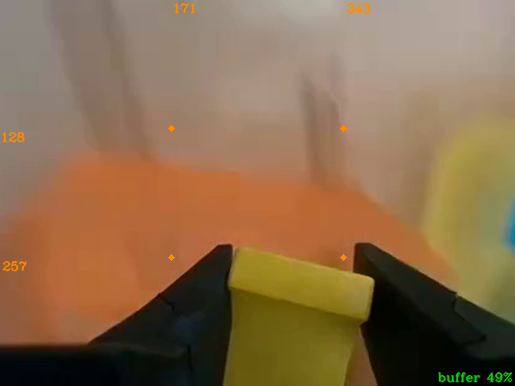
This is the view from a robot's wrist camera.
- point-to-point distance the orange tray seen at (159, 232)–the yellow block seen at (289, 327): 15.2 centimeters
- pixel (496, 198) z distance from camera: 25.4 centimeters
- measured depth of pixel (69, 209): 20.4 centimeters
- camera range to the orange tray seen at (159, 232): 22.1 centimeters
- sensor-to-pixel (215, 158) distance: 20.5 centimeters
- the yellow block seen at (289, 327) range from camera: 8.2 centimeters
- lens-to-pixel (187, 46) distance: 17.6 centimeters
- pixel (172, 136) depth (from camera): 19.5 centimeters
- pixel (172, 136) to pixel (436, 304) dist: 15.1 centimeters
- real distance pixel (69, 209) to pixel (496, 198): 24.9 centimeters
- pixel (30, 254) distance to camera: 21.2 centimeters
